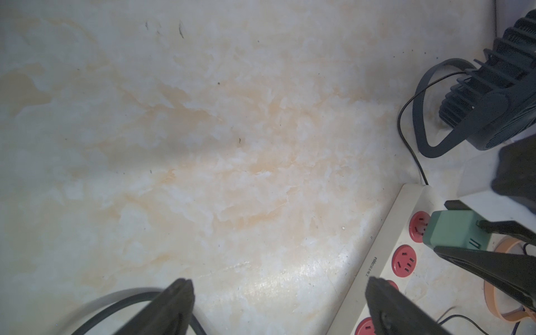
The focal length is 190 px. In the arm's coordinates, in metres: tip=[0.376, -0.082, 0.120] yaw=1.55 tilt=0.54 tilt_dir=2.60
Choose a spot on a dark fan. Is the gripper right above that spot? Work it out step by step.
Dark fan: at (488, 106)
Where the gripper would land: (244, 225)
Offset right in the picture ≈ 0.224 m
Offset up in the picture ≈ 0.112 m
Picture right, in the arm's axes = (cos(yaw), sin(yaw)) = (cos(1.55), sin(1.55)) = (0.021, 1.000)
Picture up, in the arm's axes = (-sin(yaw), cos(yaw)) = (-1.000, 0.021)
Move = offset right · picture right + offset up · picture up = 0.224 · (0.021, 1.000) + 0.112 · (-1.000, 0.021) = (-0.107, 0.226) m
Goal = tip + move = (0.376, -0.082) + (-0.107, 0.226) = (0.269, 0.144) m
Distance to move = √((-0.107)² + 0.226²) = 0.250 m
Lined up (within 0.02 m)? 0.250 ≥ 0.02, so no
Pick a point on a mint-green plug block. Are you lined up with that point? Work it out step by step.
Mint-green plug block: at (453, 229)
Where the gripper would land: (244, 225)
Offset right in the picture ≈ 0.186 m
Offset up in the picture ≈ 0.001 m
Picture right, in the arm's axes = (cos(yaw), sin(yaw)) = (cos(1.55), sin(1.55)) = (0.021, 1.000)
Picture up, in the arm's axes = (-sin(yaw), cos(yaw)) = (-1.000, 0.021)
Move = offset right · picture right + offset up · picture up = 0.186 · (0.021, 1.000) + 0.001 · (-1.000, 0.021) = (0.003, 0.186) m
Goal = tip + move = (0.376, -0.082) + (0.003, 0.186) = (0.379, 0.104) m
Distance to move = √(0.003² + 0.186²) = 0.186 m
Lined up (within 0.02 m)? 0.186 ≥ 0.02, so no
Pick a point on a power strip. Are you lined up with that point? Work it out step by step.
Power strip: at (391, 260)
Where the gripper would land: (244, 225)
Offset right in the picture ≈ 0.168 m
Offset up in the picture ≈ -0.045 m
Picture right, in the arm's axes = (cos(yaw), sin(yaw)) = (cos(1.55), sin(1.55)) = (0.021, 1.000)
Picture up, in the arm's axes = (-sin(yaw), cos(yaw)) = (-1.000, 0.021)
Move = offset right · picture right + offset up · picture up = 0.168 · (0.021, 1.000) + (-0.045) · (-1.000, 0.021) = (0.049, 0.167) m
Goal = tip + move = (0.376, -0.082) + (0.049, 0.167) = (0.425, 0.085) m
Distance to move = √(0.049² + 0.167²) = 0.174 m
Lined up (within 0.02 m)? 0.174 ≥ 0.02, so no
